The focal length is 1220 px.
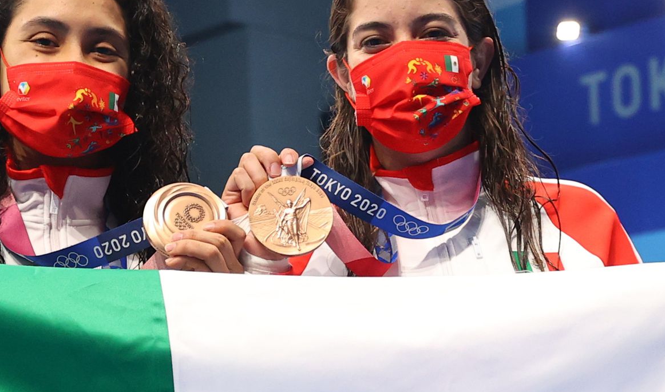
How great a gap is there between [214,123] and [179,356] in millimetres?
8239

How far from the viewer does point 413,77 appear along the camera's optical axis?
207 centimetres

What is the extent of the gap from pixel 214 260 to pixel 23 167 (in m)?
0.61

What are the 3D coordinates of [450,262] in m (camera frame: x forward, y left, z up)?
(2.07, -0.20, -0.11)

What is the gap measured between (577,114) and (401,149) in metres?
6.99

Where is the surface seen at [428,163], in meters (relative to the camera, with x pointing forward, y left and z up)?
(2.19, -0.17, 0.06)

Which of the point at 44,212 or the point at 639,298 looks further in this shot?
the point at 44,212

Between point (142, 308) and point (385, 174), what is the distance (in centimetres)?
70

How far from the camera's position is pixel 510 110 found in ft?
7.52

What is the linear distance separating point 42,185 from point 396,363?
87 centimetres

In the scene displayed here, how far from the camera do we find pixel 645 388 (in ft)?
5.39

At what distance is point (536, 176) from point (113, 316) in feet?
3.20

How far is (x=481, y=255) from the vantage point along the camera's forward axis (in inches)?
81.4

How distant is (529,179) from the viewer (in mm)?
2203

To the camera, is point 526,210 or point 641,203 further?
point 641,203

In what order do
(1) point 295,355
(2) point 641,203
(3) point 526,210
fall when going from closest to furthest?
(1) point 295,355 < (3) point 526,210 < (2) point 641,203

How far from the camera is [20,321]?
1562 mm

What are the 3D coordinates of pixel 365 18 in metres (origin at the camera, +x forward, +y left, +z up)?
(2.19, -0.06, 0.32)

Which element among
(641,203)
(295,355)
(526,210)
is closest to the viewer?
(295,355)

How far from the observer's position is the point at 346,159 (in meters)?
2.30

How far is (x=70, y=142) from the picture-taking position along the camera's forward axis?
2.14m

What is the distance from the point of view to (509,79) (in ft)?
7.64

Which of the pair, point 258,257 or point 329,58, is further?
point 329,58
